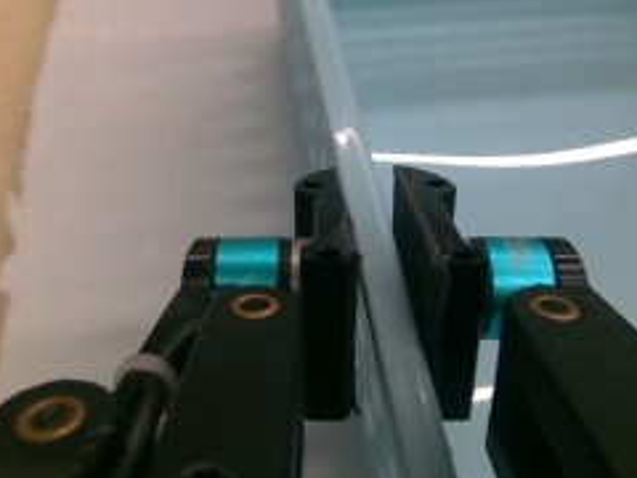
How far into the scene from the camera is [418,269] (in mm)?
90

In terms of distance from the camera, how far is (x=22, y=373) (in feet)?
0.526

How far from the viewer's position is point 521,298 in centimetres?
7.5

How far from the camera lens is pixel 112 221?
0.615ft

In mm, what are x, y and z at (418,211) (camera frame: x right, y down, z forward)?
(16, -5, 92)

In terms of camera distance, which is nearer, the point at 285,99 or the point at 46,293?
the point at 46,293

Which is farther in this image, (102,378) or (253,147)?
(253,147)

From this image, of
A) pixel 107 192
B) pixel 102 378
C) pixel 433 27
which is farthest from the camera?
pixel 433 27

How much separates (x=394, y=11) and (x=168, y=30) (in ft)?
0.320

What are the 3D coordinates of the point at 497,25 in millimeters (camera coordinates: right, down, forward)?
(78, -93, 245)

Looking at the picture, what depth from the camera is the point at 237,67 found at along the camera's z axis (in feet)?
0.748

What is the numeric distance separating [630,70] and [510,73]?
5.1 centimetres

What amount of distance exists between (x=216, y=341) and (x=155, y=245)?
123mm

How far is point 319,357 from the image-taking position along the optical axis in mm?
86

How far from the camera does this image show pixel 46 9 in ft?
0.881

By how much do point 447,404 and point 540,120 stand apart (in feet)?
0.535

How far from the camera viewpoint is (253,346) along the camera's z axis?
0.066 m

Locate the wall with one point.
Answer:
(367,280)
